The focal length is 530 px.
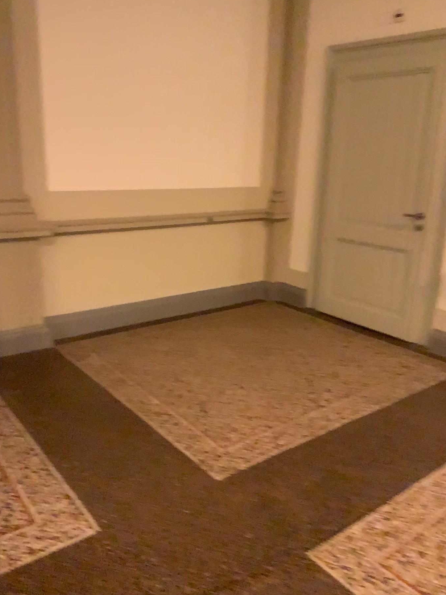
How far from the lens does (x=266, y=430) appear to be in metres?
2.81

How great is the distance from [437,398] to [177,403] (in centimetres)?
159

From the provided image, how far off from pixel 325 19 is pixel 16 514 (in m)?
4.25

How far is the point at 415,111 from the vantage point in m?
3.80

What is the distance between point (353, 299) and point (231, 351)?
126 centimetres

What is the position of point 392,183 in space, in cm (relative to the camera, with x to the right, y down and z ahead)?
(130, -88, 403)

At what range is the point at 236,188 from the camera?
16.2 ft

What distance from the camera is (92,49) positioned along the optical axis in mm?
3789

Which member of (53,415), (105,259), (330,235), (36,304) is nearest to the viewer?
(53,415)

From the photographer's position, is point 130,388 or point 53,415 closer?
point 53,415

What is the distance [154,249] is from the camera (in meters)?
4.55

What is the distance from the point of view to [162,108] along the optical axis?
4.27 m

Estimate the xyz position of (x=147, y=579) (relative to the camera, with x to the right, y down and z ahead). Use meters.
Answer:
(-0.26, 0.96, 1.81)

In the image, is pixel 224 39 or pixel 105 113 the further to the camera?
pixel 224 39

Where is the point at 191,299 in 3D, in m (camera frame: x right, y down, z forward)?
(-0.28, 0.02, 4.83)

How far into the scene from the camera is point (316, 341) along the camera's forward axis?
4153 mm

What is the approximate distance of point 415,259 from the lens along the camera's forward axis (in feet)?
13.1

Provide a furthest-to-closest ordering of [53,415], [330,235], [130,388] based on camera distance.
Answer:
[330,235]
[130,388]
[53,415]

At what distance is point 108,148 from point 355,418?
2.68 m

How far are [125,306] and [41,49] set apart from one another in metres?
2.02

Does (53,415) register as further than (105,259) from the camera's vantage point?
No

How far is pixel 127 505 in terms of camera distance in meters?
2.18

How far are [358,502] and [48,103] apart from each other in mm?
3188
